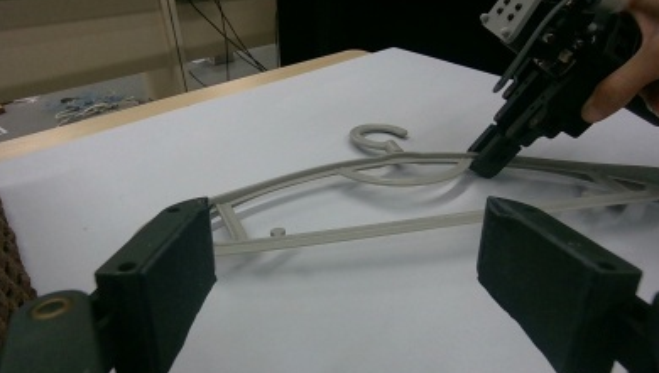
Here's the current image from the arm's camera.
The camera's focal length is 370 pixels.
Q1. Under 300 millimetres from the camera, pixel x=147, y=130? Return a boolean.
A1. False

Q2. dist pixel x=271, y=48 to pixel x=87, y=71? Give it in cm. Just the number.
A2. 84.5

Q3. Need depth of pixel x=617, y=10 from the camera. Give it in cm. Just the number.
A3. 24.6

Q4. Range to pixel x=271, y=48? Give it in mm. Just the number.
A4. 1867

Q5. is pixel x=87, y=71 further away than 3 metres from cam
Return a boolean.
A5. False

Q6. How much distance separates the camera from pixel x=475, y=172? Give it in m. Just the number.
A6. 0.342

